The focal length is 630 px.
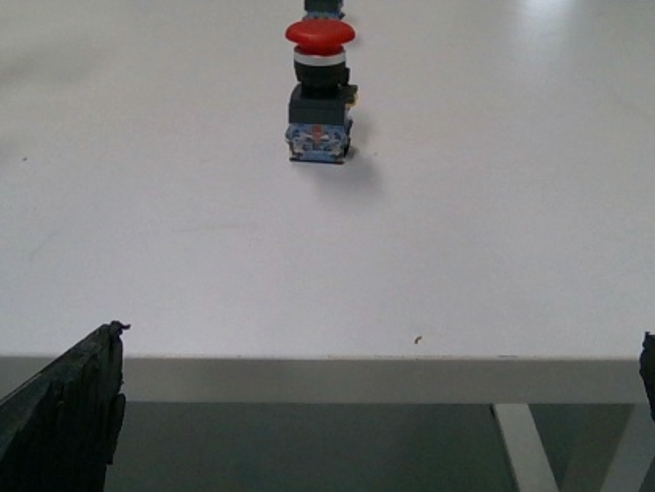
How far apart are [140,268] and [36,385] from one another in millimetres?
209

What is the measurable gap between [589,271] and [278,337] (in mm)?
148

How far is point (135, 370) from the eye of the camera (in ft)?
0.800

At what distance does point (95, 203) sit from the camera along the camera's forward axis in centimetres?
33.2

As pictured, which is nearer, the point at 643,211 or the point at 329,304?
the point at 329,304

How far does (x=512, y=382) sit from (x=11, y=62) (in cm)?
48.1

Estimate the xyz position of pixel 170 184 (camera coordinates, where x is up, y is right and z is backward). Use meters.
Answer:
(0.035, -0.088, -0.348)

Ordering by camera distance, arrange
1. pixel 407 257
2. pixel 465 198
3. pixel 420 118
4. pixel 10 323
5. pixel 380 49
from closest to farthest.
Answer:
1. pixel 10 323
2. pixel 407 257
3. pixel 465 198
4. pixel 420 118
5. pixel 380 49

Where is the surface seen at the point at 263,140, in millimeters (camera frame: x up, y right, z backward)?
(67, -41, -393)

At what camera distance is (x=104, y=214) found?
323mm

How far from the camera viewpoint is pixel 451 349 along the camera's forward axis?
9.66 inches

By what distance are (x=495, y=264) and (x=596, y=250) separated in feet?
0.176

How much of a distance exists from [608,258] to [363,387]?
139 mm

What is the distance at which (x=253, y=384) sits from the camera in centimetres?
24.6

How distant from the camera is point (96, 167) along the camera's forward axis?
36.6 cm

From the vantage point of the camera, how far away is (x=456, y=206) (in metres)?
0.333

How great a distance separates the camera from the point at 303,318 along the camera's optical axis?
259 millimetres

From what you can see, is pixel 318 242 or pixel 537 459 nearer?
pixel 318 242

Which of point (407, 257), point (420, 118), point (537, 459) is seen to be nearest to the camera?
point (407, 257)

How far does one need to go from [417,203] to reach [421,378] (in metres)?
0.117

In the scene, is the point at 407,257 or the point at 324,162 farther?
the point at 324,162

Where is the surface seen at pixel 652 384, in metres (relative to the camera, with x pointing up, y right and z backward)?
(-0.021, 0.050, -0.098)

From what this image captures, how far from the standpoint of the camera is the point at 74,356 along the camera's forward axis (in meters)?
0.088
